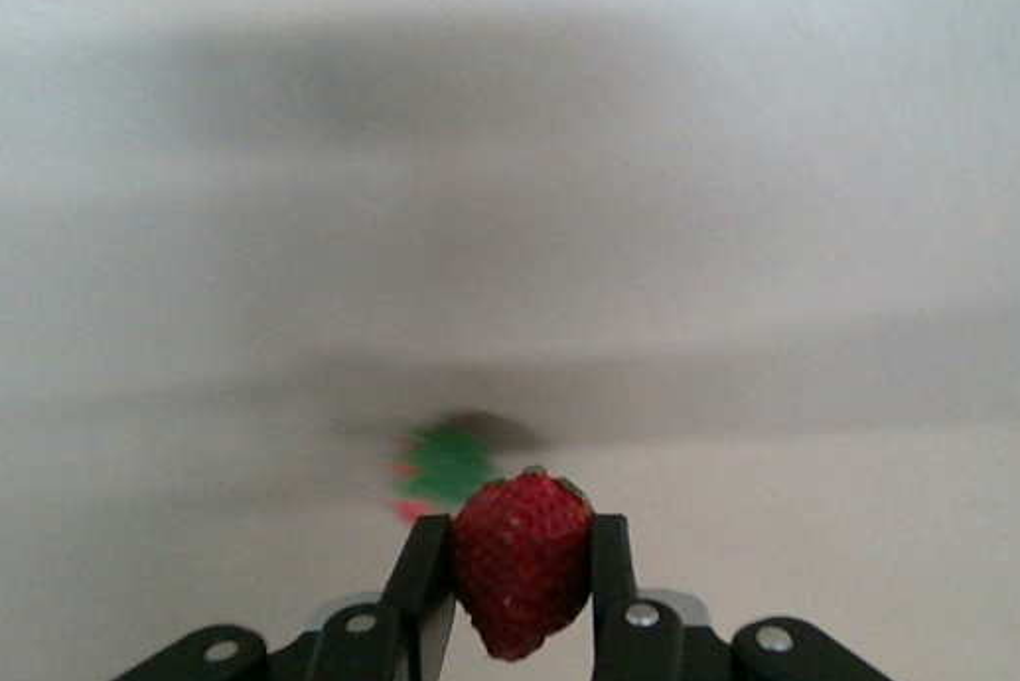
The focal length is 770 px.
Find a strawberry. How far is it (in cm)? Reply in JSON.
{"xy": [523, 531], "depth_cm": 14.1}
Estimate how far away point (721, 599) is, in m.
0.253
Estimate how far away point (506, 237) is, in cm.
21.4
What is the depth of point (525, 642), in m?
0.141
